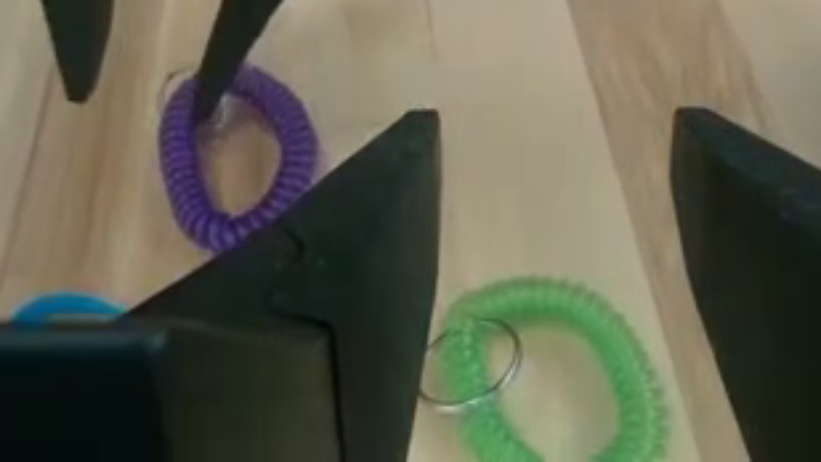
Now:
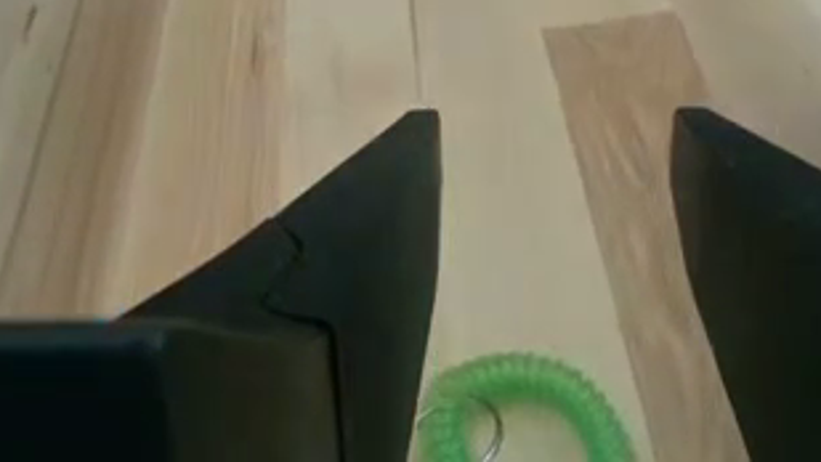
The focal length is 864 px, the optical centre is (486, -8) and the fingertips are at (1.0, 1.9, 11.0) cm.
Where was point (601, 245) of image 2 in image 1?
[618, 171]
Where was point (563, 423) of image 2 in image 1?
[582, 343]
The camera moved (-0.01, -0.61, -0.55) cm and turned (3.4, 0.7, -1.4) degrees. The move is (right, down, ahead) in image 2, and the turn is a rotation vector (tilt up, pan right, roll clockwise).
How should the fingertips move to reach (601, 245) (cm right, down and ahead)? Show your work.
Same point in image 1: (618, 171)
Lens distortion: small
Corrected for the turn = (618, 171) rotated by (-3.4, -0.7, 1.4) degrees = (604, 228)
Disparity in y = 228 − 245 = -17 px
Pixels from centre = 228 − (-8) = 236 px
Depth = (focal length × move down − pixels from centre × move ahead) ÷ disparity = (864 × (-0.61) − 236 × (-0.55)) ÷ (-17) = (-527.04 − (-129.8)) ÷ (-17) = -397.24 ÷ (-17) = 23.4 cm
Right of the camera = (x − centre x) × depth ÷ focal length = (601 − 486) × 23.4 ÷ 864 = 3.1 cm
Down from the camera = (y − centre y) × depth ÷ focal length = (245 − (-8)) × 23.4 ÷ 864 = 6.9 cm
Offset = (right, down, depth) − fingertips = (3.1, 6.9, 23.4) − (1.0, 1.9, 11.0) = (2.1, 5.0, 12.4) cm
Between the fingers? no
